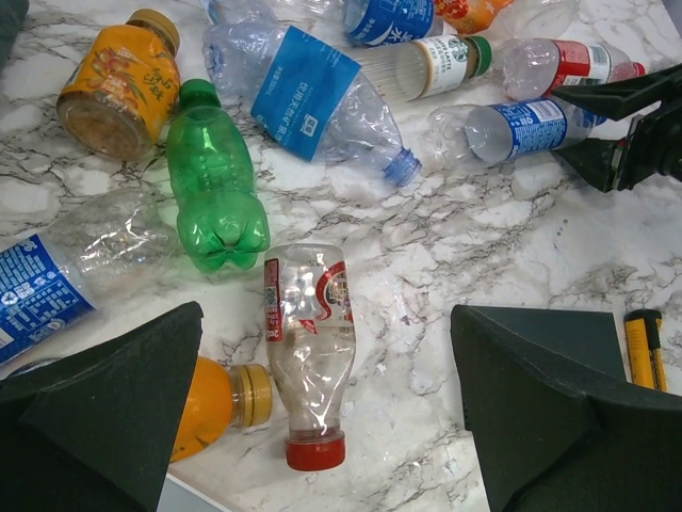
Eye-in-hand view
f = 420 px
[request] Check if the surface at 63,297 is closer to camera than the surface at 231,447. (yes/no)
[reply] Yes
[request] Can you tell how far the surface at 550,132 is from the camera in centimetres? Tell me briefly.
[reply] It's 40.2 cm away.
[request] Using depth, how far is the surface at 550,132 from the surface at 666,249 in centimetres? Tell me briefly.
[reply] Somewhere around 22.1 cm.
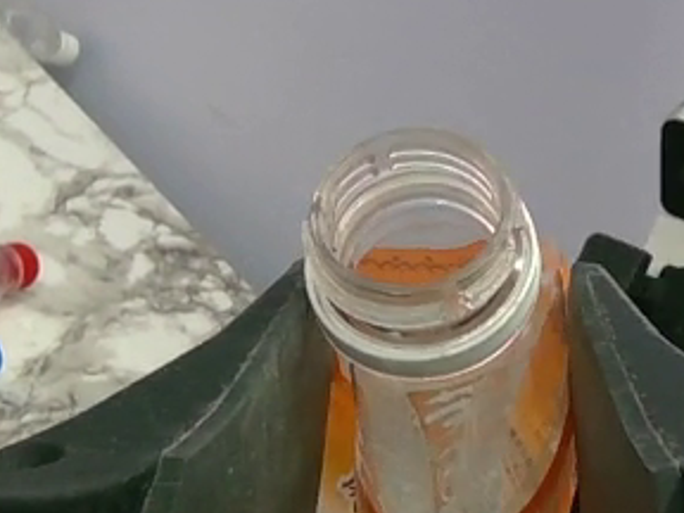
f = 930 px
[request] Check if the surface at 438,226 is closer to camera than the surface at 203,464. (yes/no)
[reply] No
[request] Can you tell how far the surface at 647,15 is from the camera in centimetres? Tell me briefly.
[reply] It's 67.1 cm away.
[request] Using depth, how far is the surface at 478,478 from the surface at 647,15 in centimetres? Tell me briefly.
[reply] Somewhere around 60.9 cm.
